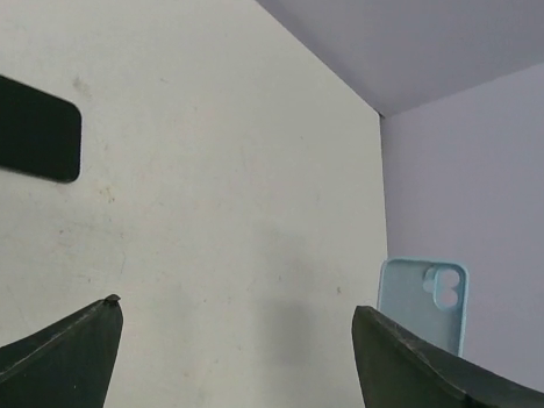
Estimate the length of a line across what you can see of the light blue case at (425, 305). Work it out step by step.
True size ≈ 7.4 cm
Edge pixels: (378, 302), (465, 309)
Apparent size = √((465 - 378)² + (309 - 302)²) = 87 px
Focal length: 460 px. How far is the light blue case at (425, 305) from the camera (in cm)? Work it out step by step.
Distance = focal length × true size / apparent size = 460 × 7.4 / 87 = 39.1 cm
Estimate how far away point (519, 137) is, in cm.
78.4
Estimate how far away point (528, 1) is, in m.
0.65
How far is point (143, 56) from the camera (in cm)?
46.4
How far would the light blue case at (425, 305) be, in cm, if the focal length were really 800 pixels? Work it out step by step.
Distance = focal length × true size / apparent size = 800 × 7.4 / 87 = 68.0 cm
